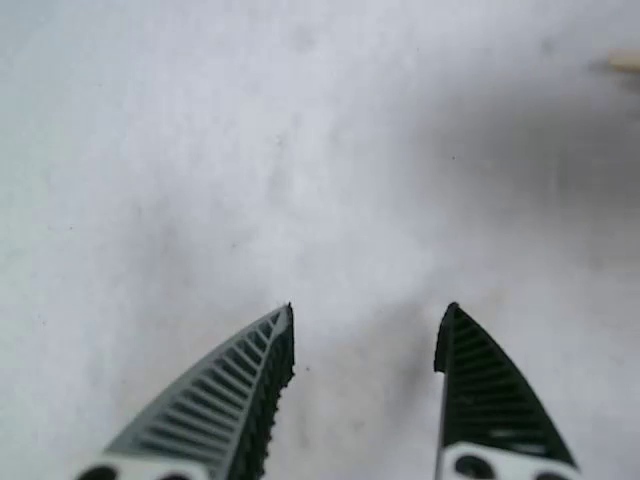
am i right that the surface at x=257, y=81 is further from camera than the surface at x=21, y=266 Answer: No.
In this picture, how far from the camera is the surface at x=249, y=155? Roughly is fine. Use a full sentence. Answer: From the viewpoint of this photo, the surface at x=249, y=155 is 7 inches away.
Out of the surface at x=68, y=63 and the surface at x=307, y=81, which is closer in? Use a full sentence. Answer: In this photo, of the surface at x=68, y=63 and the surface at x=307, y=81, the one closer to the camera is the surface at x=307, y=81.
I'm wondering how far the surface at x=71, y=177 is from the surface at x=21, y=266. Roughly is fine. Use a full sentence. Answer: The Euclidean distance from the surface at x=21, y=266 to the surface at x=71, y=177 measures 2 inches.
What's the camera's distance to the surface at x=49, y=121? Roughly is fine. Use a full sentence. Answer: The surface at x=49, y=121 sits 9 inches from the camera.
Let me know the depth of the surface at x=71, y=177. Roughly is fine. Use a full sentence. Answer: The camera is separated from the surface at x=71, y=177 by 8 inches.
